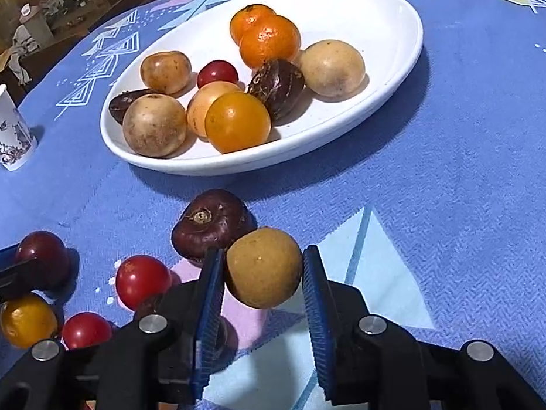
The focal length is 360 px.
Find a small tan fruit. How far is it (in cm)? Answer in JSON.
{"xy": [263, 266], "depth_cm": 10.7}
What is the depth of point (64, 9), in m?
1.331
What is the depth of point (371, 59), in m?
0.250
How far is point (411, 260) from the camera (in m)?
0.150
